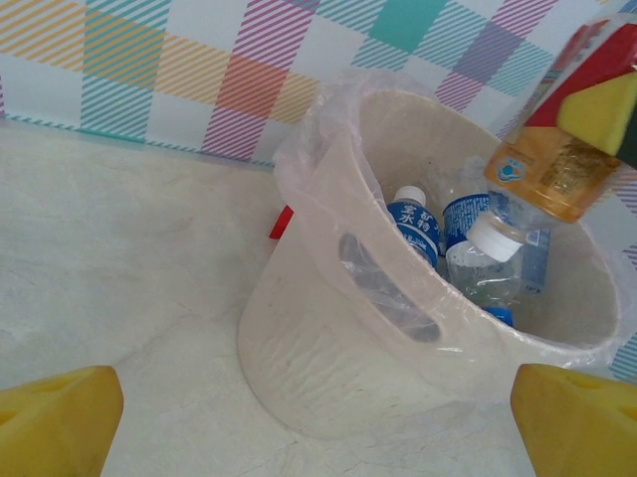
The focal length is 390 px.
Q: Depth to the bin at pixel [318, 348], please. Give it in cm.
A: Roughly 31.4 centimeters.
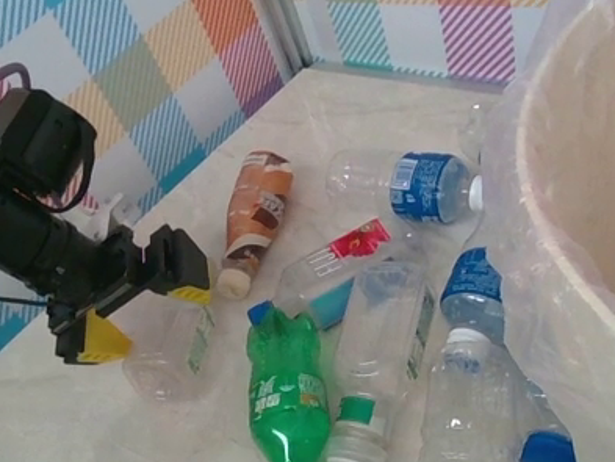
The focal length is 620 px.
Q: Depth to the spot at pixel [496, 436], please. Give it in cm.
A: Roughly 39.6 centimeters.
